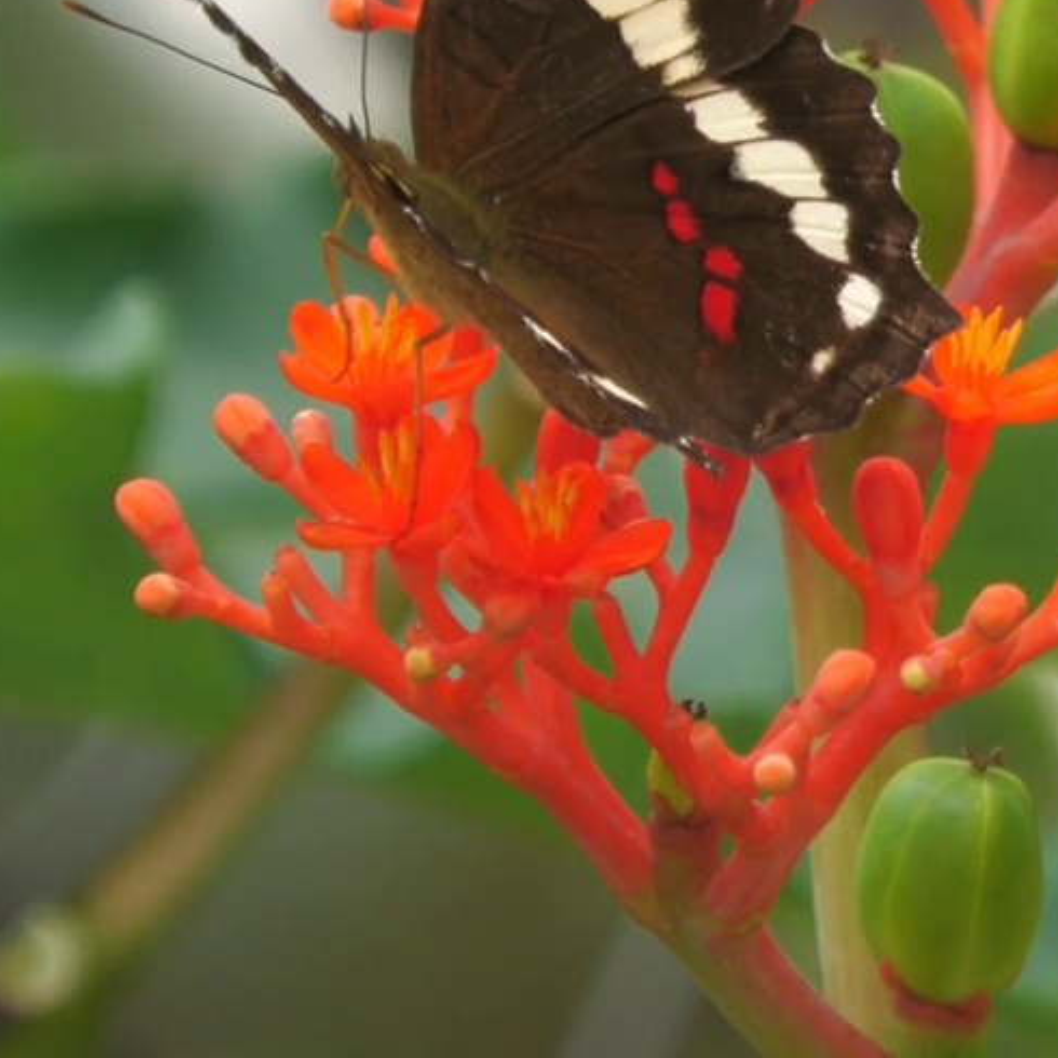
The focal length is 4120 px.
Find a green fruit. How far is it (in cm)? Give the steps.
Position in the image: (953, 879)
Edge pixels: (953, 756), (953, 1007)
Span in pixels = 1007 - 756 = 251 px
Real span ≈ 1.1 cm
Depth = focal length · real span / span in pixels = 4120 · 1.1 / 251 = 18.1 cm
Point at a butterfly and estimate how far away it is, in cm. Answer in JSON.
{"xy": [642, 83], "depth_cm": 21.6}
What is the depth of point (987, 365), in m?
0.190
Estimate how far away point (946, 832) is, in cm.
18.7
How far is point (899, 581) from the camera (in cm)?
18.8
